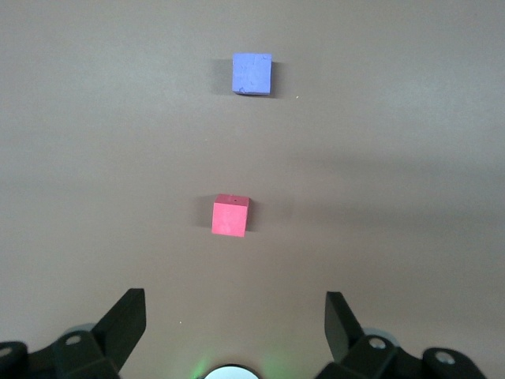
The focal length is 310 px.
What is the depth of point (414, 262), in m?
0.620
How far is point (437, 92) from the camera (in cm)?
53.8
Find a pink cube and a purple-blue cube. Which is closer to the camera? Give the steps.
Pink cube: pixel (230, 208), depth ≈ 54.4 cm
Purple-blue cube: pixel (251, 67), depth ≈ 48.2 cm
Comparison: 48.2 < 54.4
Answer: purple-blue cube
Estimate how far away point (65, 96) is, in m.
0.558
